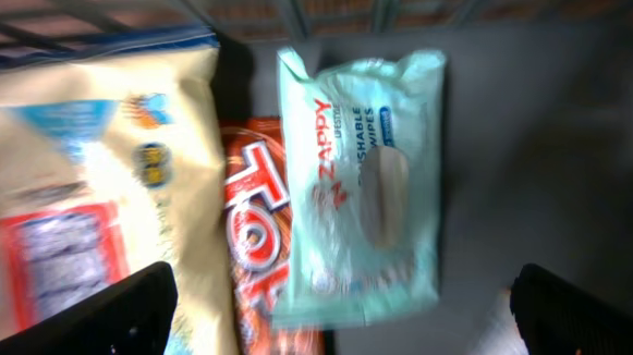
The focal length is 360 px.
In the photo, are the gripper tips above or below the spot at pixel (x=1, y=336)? In the photo, the gripper tips are above the spot at pixel (x=1, y=336).
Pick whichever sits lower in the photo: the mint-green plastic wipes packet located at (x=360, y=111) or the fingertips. The fingertips are lower in the photo.
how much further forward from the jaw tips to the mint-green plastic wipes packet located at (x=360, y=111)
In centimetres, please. 7.2 cm from the fingertips.
